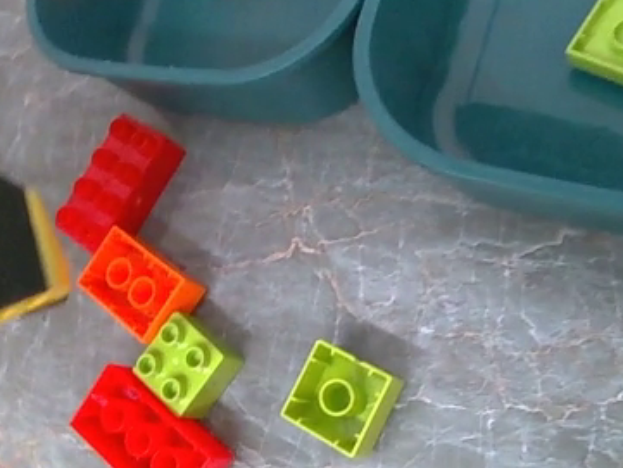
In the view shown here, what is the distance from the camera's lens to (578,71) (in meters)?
0.260

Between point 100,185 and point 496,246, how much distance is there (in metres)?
0.179

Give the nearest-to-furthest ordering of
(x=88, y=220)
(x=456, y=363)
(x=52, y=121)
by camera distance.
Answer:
(x=456, y=363) → (x=88, y=220) → (x=52, y=121)

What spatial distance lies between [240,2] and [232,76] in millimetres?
108

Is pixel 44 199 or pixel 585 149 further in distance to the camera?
pixel 44 199

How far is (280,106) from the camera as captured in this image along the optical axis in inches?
10.62

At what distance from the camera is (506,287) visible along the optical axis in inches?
9.86

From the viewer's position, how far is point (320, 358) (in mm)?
249

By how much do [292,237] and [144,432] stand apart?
0.330 feet

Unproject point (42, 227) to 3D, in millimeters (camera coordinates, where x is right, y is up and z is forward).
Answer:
(-86, 2, 211)

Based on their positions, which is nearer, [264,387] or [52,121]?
[264,387]

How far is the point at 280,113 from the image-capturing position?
0.278 m

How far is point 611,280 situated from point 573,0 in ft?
0.365

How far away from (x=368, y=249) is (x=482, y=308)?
0.167ft

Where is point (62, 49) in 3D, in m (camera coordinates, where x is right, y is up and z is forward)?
(-0.114, 0.085, 0.307)

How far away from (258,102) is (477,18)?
0.097 meters

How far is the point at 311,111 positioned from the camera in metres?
0.279

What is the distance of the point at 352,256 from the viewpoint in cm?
27.6

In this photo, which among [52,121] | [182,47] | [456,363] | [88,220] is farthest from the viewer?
[52,121]

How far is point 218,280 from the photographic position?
0.296m

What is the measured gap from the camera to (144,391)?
0.271 meters

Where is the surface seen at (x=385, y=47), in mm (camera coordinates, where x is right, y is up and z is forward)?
(25, 63, 234)

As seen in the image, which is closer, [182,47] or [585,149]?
[585,149]
